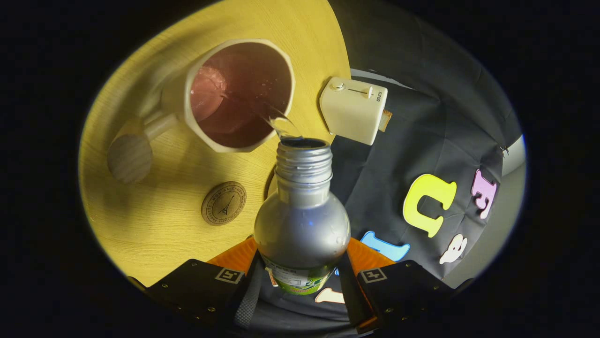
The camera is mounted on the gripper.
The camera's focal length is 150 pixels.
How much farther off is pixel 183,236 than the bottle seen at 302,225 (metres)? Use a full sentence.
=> Taking the bottle seen at 302,225 as the reference, pixel 183,236 is farther away by 0.107 meters.
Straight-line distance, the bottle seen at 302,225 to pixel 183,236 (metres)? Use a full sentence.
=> A straight line from the bottle seen at 302,225 to pixel 183,236 would be 0.255 meters long.
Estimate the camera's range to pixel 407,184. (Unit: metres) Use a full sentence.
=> The distance from the camera to pixel 407,184 comes out to 0.597 meters.
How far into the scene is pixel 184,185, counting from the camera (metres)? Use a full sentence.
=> Pixel 184,185 is at a depth of 0.174 meters.
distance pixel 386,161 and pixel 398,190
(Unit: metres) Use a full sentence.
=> A string stretched from pixel 386,161 to pixel 398,190 would measure 0.164 meters.
